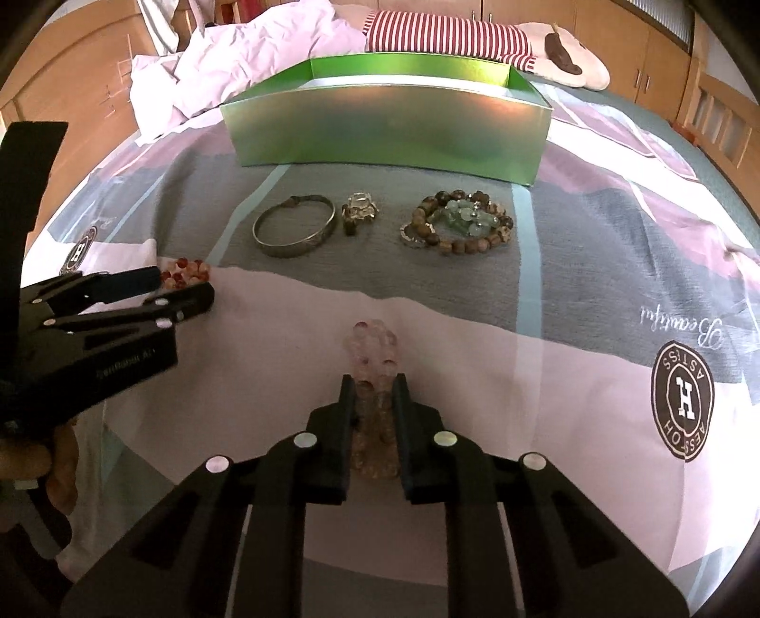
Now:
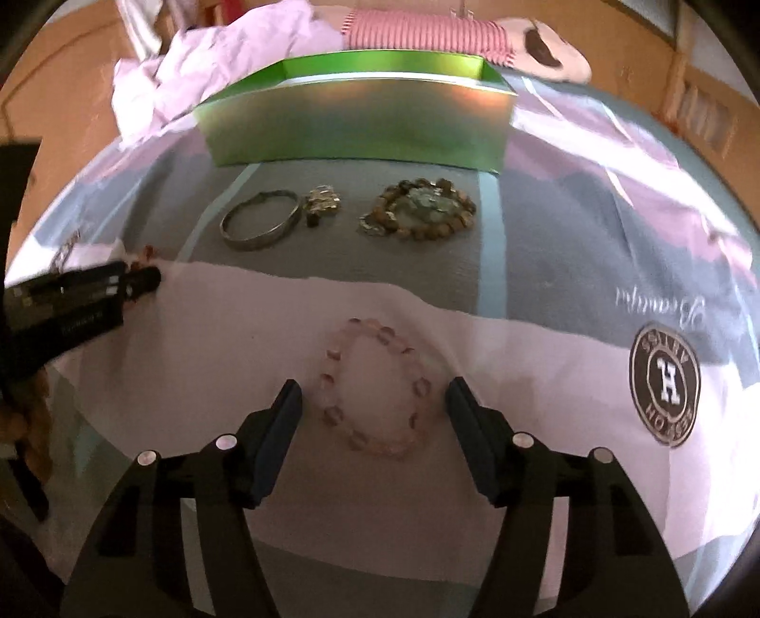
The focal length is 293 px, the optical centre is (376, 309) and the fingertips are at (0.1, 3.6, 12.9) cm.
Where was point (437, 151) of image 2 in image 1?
[470, 161]
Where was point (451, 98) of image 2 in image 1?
[482, 108]
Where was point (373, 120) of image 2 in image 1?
[408, 128]
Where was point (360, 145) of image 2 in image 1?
[392, 151]
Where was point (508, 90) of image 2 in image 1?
[541, 103]
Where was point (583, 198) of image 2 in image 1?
[611, 213]
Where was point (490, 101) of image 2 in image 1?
[523, 114]
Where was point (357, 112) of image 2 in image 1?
[388, 117]
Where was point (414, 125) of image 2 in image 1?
[446, 134]
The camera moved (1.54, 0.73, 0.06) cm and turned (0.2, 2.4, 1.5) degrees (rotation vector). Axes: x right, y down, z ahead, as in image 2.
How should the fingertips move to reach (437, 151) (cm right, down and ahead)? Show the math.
Same point in image 1: (470, 161)
Lens distortion: too large to triangulate
Depth by eye ≈ 19.9 cm
Right of the camera ≈ 4.7 cm
Down from the camera ≈ -12.2 cm
Offset = (right, down, depth) − fingertips = (4.7, -12.2, 19.9) − (0.1, 3.6, 12.9) = (4.6, -15.8, 7.0) cm
Would closing now pinch that exact spot? no
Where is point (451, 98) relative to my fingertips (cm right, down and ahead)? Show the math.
Same point in image 1: (482, 108)
Lens distortion: too large to triangulate
Depth by eye ≈ 15.8 cm
Right of the camera ≈ 5.2 cm
Down from the camera ≈ -14.5 cm
Offset = (right, down, depth) − fingertips = (5.2, -14.5, 15.8) − (0.1, 3.6, 12.9) = (5.1, -18.1, 2.9) cm
Would closing now pinch that exact spot? no
